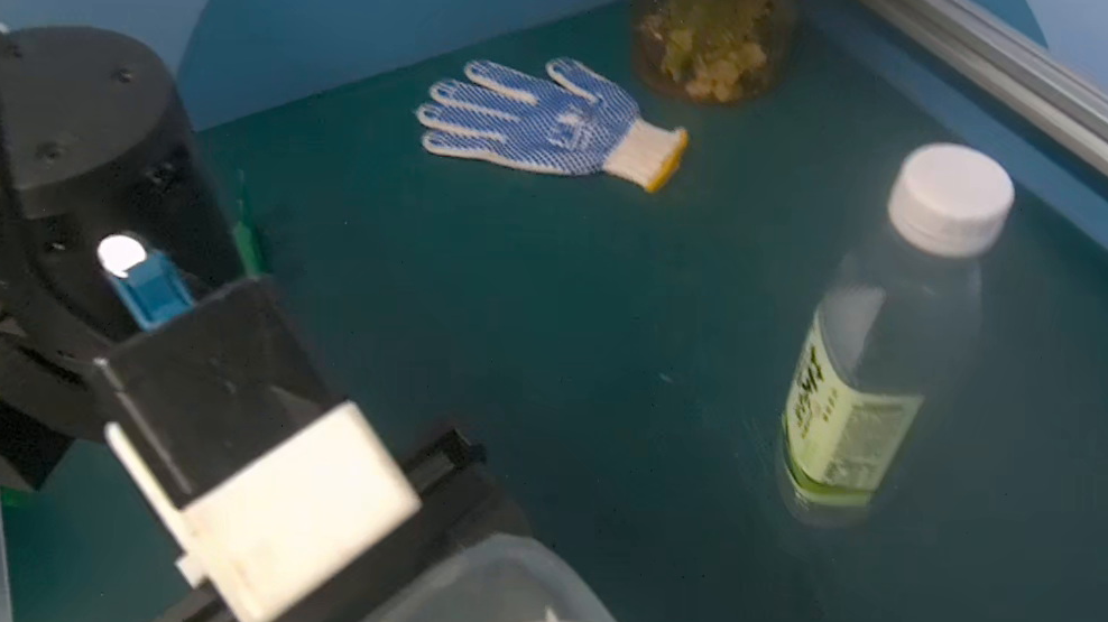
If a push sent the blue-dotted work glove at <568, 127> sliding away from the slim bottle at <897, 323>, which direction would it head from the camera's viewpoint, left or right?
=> Left.
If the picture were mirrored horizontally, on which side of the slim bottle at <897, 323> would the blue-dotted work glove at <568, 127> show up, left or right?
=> Right.
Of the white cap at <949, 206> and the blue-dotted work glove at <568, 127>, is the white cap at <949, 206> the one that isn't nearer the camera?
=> No.
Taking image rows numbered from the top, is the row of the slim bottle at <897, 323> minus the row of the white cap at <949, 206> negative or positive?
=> Positive.
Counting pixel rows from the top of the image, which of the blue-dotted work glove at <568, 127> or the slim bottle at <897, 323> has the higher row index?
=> The slim bottle.
